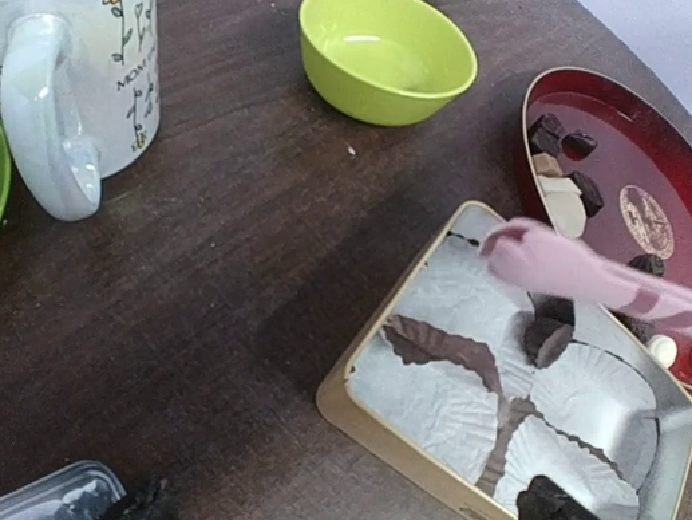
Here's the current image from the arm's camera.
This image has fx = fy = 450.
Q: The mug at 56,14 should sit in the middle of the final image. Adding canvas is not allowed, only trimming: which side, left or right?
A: right
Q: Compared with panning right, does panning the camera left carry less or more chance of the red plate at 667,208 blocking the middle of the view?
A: less
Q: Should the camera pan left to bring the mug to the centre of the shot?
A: yes
